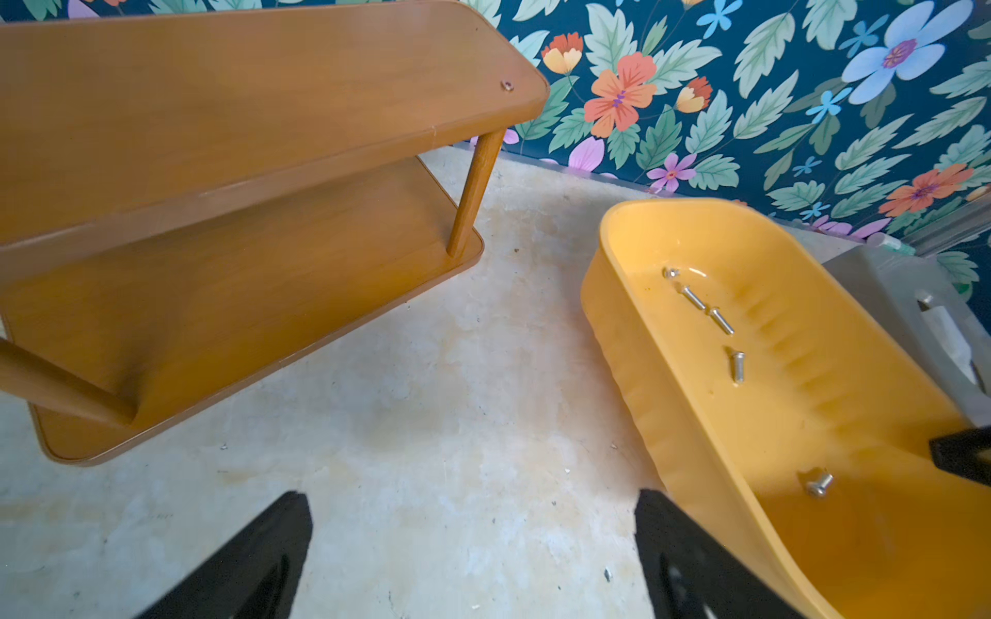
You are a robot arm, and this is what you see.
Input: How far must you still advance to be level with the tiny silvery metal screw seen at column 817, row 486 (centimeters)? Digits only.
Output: 10.1
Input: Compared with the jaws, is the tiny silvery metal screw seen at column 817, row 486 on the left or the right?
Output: right
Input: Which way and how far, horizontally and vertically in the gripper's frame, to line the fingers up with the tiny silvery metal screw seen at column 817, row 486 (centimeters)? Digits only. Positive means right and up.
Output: 23.3, -12.5
